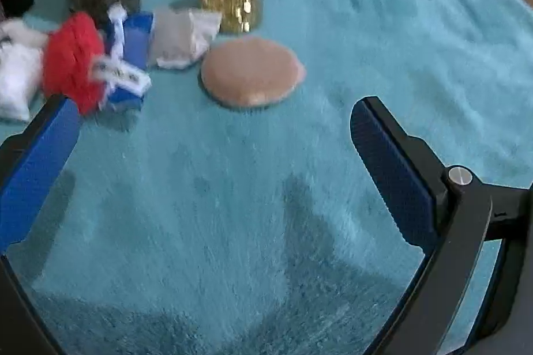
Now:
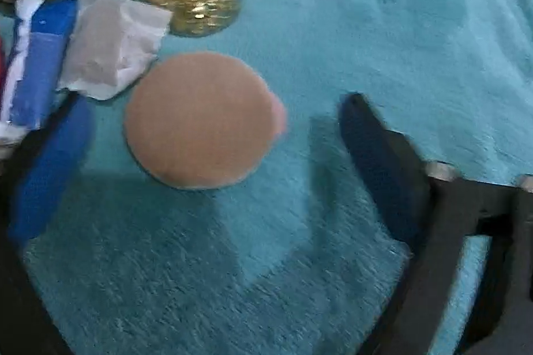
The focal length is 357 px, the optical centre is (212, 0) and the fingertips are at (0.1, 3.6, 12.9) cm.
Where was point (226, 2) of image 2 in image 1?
[254, 12]
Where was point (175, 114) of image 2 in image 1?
[236, 65]
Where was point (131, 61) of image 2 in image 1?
[199, 45]
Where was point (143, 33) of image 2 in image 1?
[204, 29]
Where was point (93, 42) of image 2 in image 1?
[170, 34]
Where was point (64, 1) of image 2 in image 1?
[140, 15]
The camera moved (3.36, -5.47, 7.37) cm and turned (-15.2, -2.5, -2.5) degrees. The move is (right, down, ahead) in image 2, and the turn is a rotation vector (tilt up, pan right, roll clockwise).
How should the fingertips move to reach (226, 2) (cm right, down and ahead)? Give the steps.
Same point in image 1: (254, 12)
Lens distortion: small
Without the rotation = (254, 12) rotated by (15.2, 2.5, 2.5) degrees = (273, -82)
Shift in y = -82 - 2 = -84 px
Pixels from centre = -82 - 0 = -82 px
Depth = (focal length * move down - pixels from centre * move ahead) / shift = (357 * (-5.47) - (-82) * 7.37) / (-84) = (-1952.79 - (-604.34)) / (-84) = -1348.45 / (-84) = 16.1 cm
Right of the camera = (x - centre x) * depth / focal length = (226 - 212) * 16.1 / 357 = 0.6 cm
Down from the camera = (y - centre y) * depth / focal length = (2 - 0) * 16.1 / 357 = 0.1 cm
From the fingertips = (right, down, depth) - fingertips = (0.6, 0.1, 16.1) - (0.1, 3.6, 12.9) = (0.5, -3.5, 3.2) cm
If I closed now, would that point be between the fingertips? no
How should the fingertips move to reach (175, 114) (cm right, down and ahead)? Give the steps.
Same point in image 1: (236, 65)
Lens distortion: small
Without the rotation = (236, 65) rotated by (15.2, 2.5, 2.5) degrees = (251, -29)
Shift in y = -29 - 114 = -143 px
Pixels from centre = -29 - 0 = -29 px
Depth = (focal length * move down - pixels from centre * move ahead) / shift = (357 * (-5.47) - (-29) * 7.37) / (-143) = (-1952.79 - (-213.73)) / (-143) = -1739.06 / (-143) = 12.2 cm
Right of the camera ≈ -1.4 cm
Down from the camera ≈ 4.1 cm
From the fingertips = (right, down, depth) - fingertips = (-1.4, 4.1, 12.2) - (0.1, 3.6, 12.9) = (-1.5, 0.5, -0.7) cm
If I closed now, would that point be between the fingertips? yes
